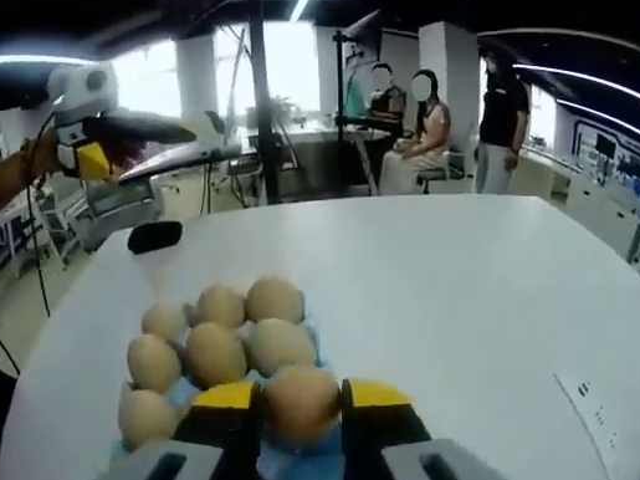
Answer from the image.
Q1. Okay, pixel column 236, row 320 versus pixel column 493, row 172: which one's closer to the camera?
A1. Pixel column 236, row 320

Q2. Between pixel column 348, row 280 and pixel column 439, row 368, what's closest to the camera?
A2. Pixel column 439, row 368

Q3. Tell me: pixel column 445, row 342 or pixel column 520, row 179, which is nearer the camera?
A3. Pixel column 445, row 342

Q4. Estimate how far from the lens pixel column 163, row 355 is.
A4. 0.138 m

